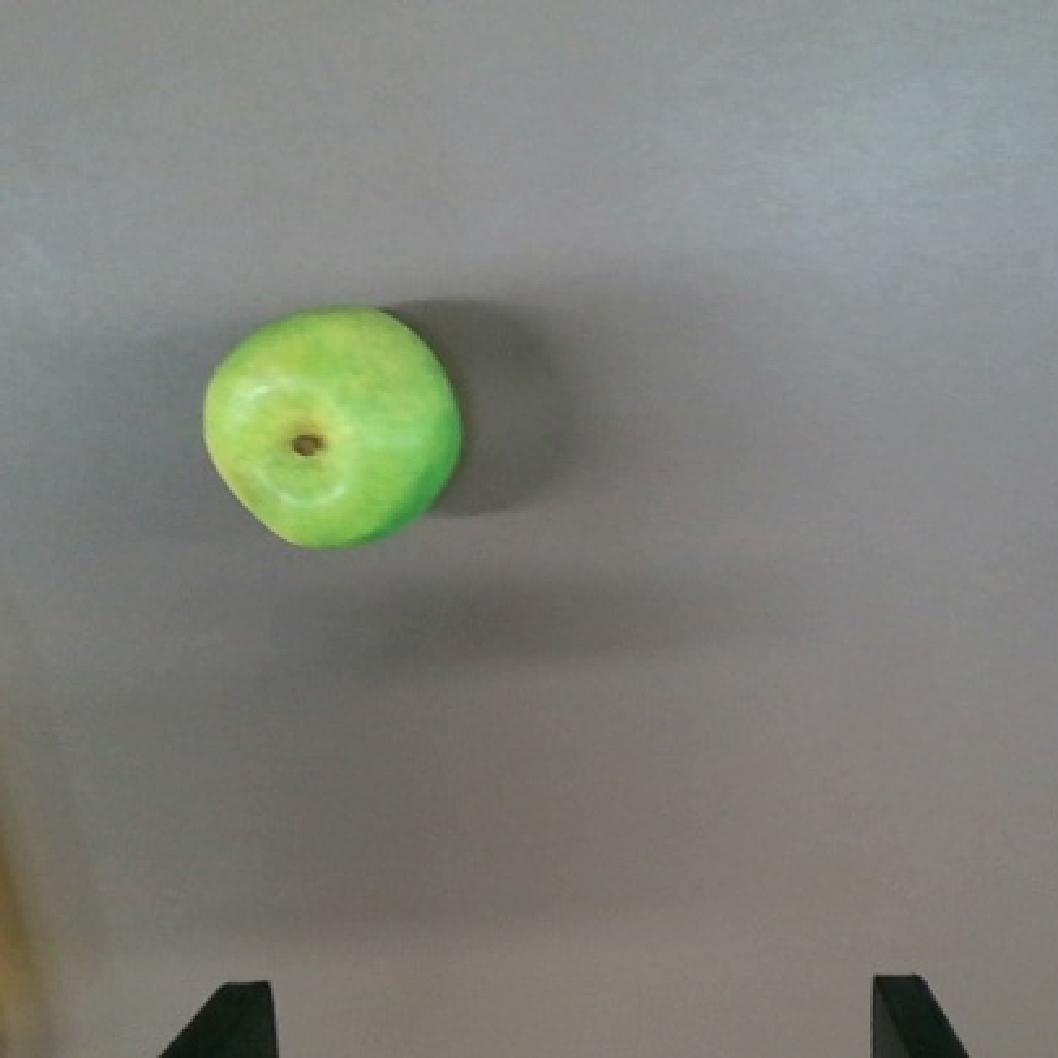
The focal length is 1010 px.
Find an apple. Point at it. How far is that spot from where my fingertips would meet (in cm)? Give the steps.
Where the fingertips would meet: at (575, 996), depth ≈ 16.4 cm
Apple: at (332, 423), depth ≈ 32.0 cm
Ahead = object depth − fingertip depth = 32.0 − 16.4 = 15.6 cm
Right of the fingertips ≈ -8.8 cm
Down from the fingertips ≈ -12.5 cm
Total distance = √(ahead² + right² + down²) = √(15.6² + (-8.8)² + (-12.5)²) = 21.8 cm
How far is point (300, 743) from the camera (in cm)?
43.6
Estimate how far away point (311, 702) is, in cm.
42.9
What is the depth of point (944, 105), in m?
0.33
